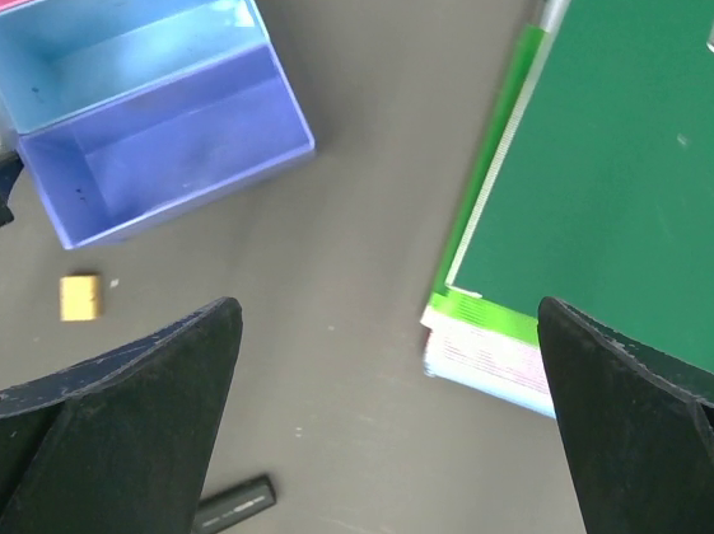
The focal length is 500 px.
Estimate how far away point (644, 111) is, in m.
0.365
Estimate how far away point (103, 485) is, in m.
0.079
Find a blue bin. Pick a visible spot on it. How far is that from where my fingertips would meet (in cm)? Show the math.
Where the fingertips would meet: at (388, 307), depth ≈ 14.9 cm
Blue bin: at (130, 164), depth ≈ 37.7 cm
Forward = object depth − fingertip depth = 37.7 − 14.9 = 22.8 cm
Right of the fingertips ≈ -20.2 cm
Down from the fingertips ≈ -7.7 cm
Straight-line distance = √(forward² + right² + down²) = √(22.8² + (-20.2)² + (-7.7)²) = 31.4 cm
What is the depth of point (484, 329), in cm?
39.2
